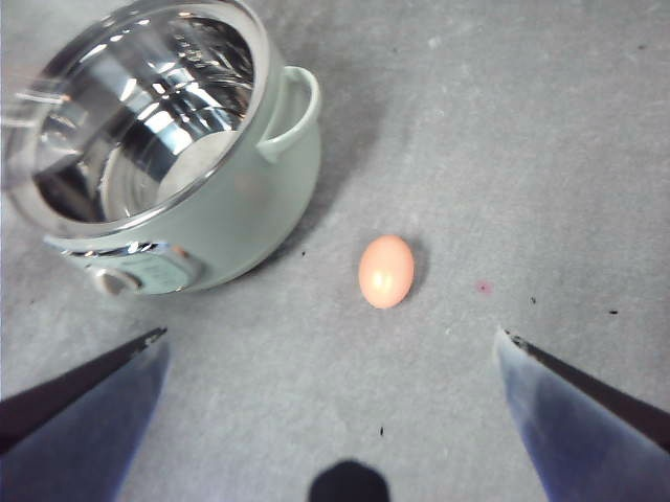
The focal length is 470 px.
- If this photo were mirrored left to right, would the round knob near (x=110, y=281) end up on the left half?
a) yes b) no
- b
- If a zoomed-in crop is centered on the round knob near (x=110, y=281) and I want it on the egg near (x=387, y=260) instead, which way do I slide the crop, left or right?
a) left b) right
- b
